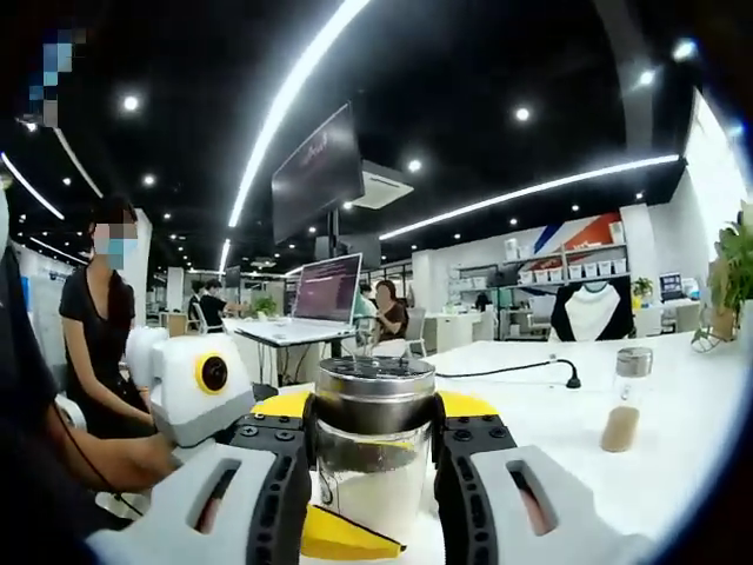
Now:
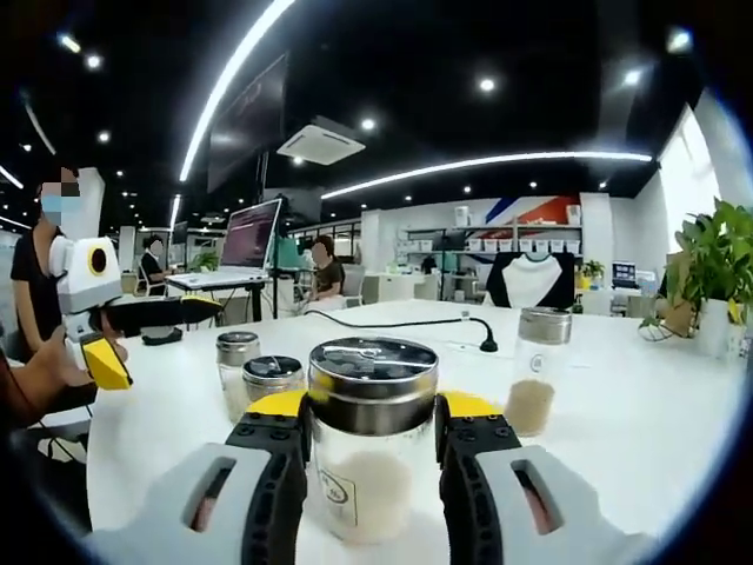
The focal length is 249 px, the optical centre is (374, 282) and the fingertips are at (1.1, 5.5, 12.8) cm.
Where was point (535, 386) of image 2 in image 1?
[627, 411]
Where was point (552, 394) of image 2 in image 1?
[638, 416]
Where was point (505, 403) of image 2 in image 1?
[601, 428]
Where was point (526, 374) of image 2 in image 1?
[617, 403]
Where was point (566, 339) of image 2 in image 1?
[649, 371]
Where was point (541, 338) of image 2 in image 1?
[632, 373]
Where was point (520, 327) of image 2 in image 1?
[616, 367]
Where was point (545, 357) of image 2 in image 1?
[632, 387]
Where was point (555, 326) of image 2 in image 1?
[643, 362]
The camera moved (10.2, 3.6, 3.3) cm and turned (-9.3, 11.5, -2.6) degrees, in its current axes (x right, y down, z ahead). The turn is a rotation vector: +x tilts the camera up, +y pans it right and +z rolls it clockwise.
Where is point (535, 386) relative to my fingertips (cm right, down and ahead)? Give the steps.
Same point in image 1: (627, 411)
Lens distortion: too large to triangulate
Depth: about 17.8 cm
Right of the camera: about 14.8 cm
Down from the camera: about 9.5 cm
From the fingertips = (right, down, depth) - fingertips = (14.8, 9.5, 17.8) - (1.1, 5.5, 12.8) = (13.7, 4.0, 5.0) cm
Is that point where the fingertips would close? no
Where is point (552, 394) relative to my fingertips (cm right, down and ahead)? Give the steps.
Same point in image 1: (638, 416)
Lens distortion: too large to triangulate
Depth: about 17.3 cm
Right of the camera: about 16.9 cm
Down from the camera: about 10.6 cm
From the fingertips = (right, down, depth) - fingertips = (16.9, 10.6, 17.3) - (1.1, 5.5, 12.8) = (15.8, 5.1, 4.5) cm
Is that point where the fingertips would close? no
